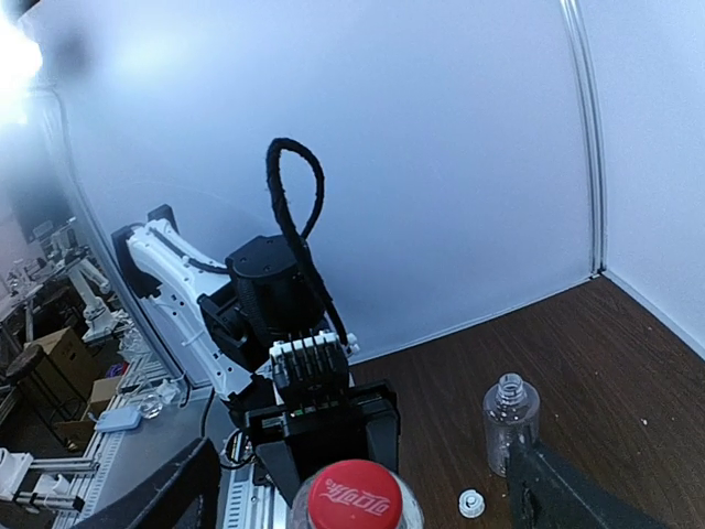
- If the gripper pushed the white cap located at (470,504) sideways away from itself, which way would the white cap located at (470,504) slide, left or right, from the camera's view?
a: right b: left
- a: right
- A horizontal line sweeps down the photo from the top edge. Which of the white cap located at (470,504) or the bottle located at (512,402) does it touch first?
a: the bottle b: the white cap
- a: the bottle
- An arrow drawn on the photo from the red cap located at (356,495) to the bottle located at (512,402) points which way horizontally, left or right?
a: right b: left
- a: right
- If the lens is focused on the bottle located at (512,402), should I tell the photographer to turn the focus nearer or farther to sharpen the red cap located at (356,495)?
a: farther b: nearer
- b: nearer
- If the arm picks up the bottle located at (512,402) and sets it down on the red cap located at (356,495), is its sideways motion in the image rightward?
a: no b: yes
- a: no
- If a cord tied at the lens exactly reached the red cap located at (356,495), would it be too short for the bottle located at (512,402)?
a: no b: yes
- b: yes
